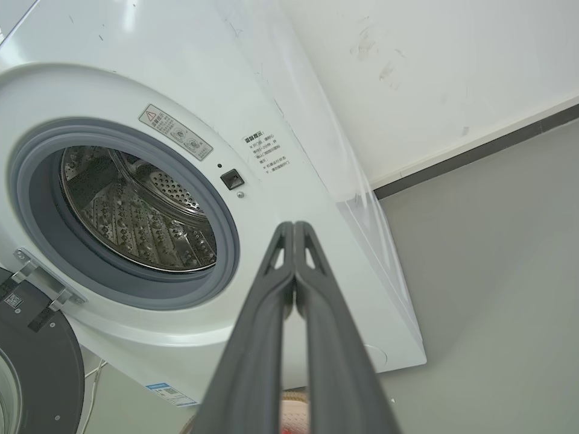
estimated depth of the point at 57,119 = 343 mm
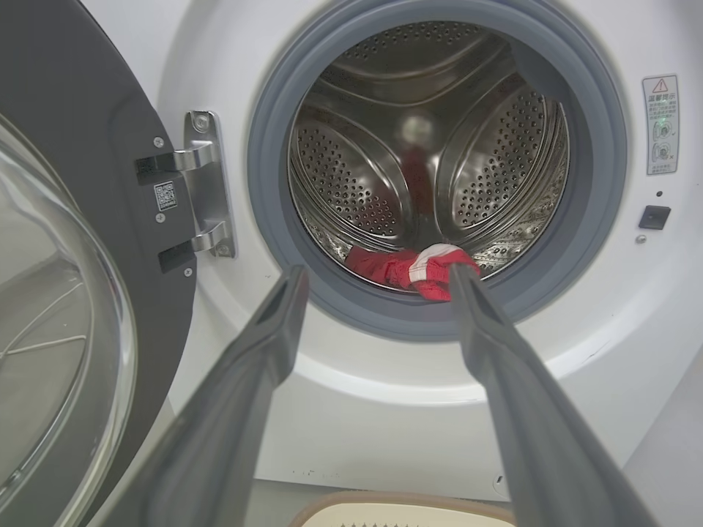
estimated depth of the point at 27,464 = 250 mm
